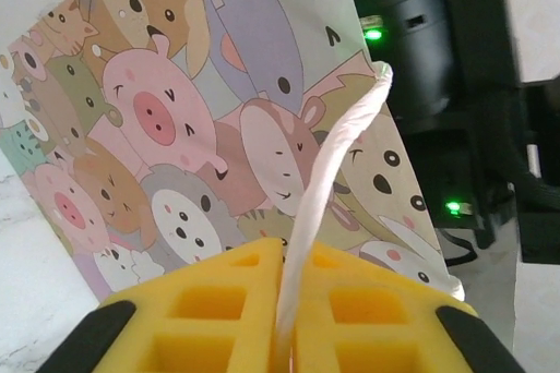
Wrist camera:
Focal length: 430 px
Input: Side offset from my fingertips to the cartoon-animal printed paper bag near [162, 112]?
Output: 5.8 centimeters left to line up with the cartoon-animal printed paper bag near [162, 112].
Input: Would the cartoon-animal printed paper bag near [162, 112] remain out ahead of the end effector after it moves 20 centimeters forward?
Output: no
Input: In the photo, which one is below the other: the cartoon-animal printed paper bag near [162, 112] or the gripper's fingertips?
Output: In the photo, the gripper's fingertips are below the cartoon-animal printed paper bag near [162, 112].
